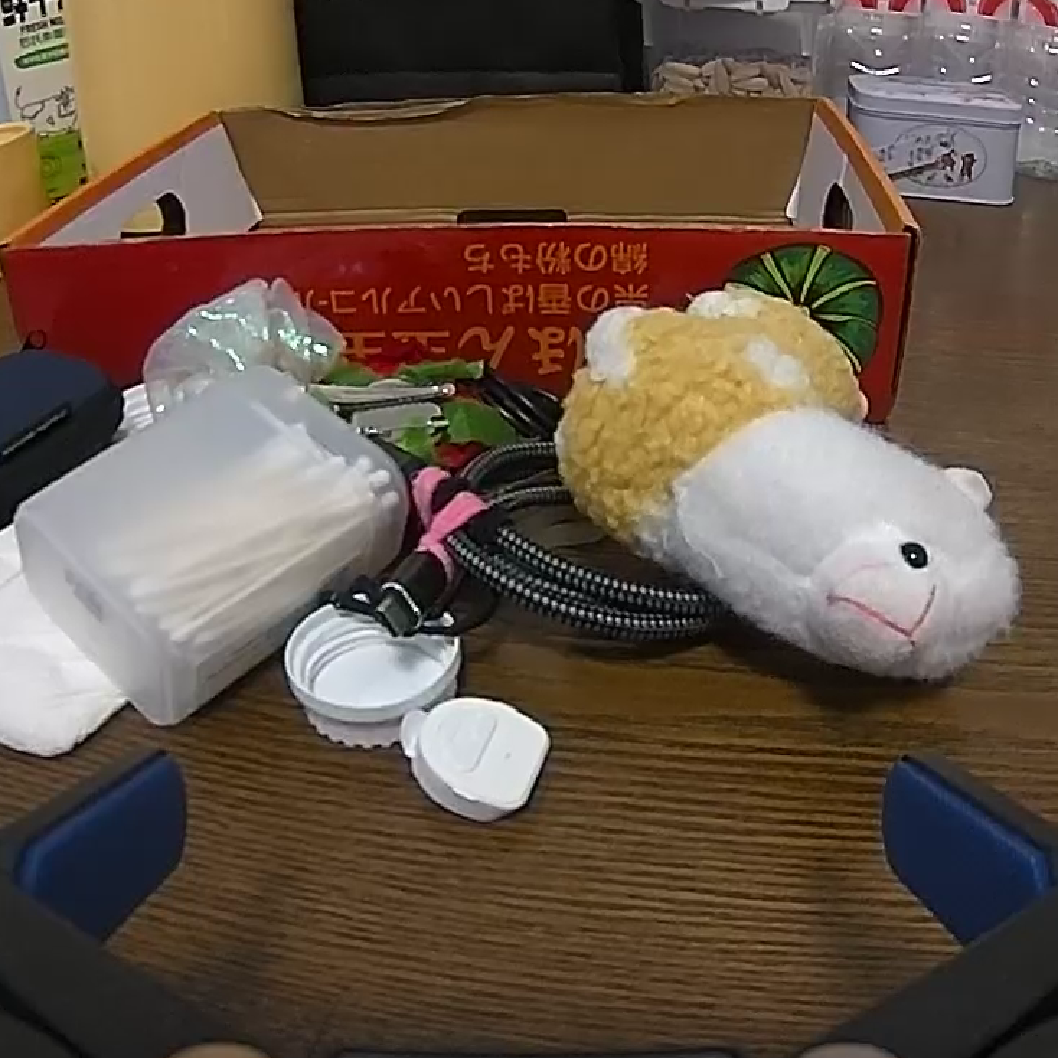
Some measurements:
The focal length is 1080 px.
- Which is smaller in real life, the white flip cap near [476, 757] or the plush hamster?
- the white flip cap
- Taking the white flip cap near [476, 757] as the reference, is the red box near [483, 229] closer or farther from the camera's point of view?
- farther
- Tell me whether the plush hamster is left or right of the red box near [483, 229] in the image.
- right
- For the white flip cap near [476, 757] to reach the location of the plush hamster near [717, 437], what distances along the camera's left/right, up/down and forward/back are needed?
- 5.3cm right, 6.8cm up, 1.7cm forward
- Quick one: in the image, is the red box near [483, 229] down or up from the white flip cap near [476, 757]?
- up
